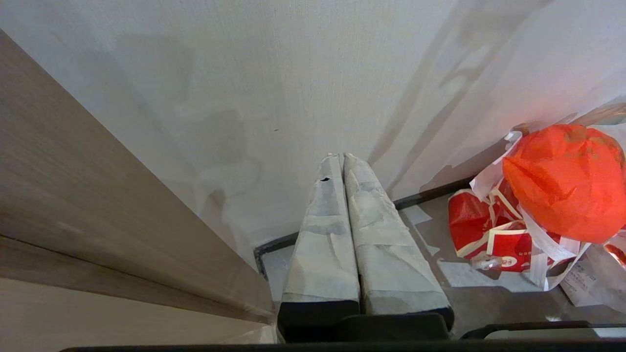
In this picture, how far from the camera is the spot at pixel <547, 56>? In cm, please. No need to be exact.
40

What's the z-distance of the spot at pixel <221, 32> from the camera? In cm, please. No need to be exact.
23

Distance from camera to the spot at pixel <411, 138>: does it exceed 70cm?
no

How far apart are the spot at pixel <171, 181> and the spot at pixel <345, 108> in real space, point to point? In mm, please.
220

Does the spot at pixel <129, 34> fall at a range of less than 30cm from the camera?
yes

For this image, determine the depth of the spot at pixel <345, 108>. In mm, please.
362

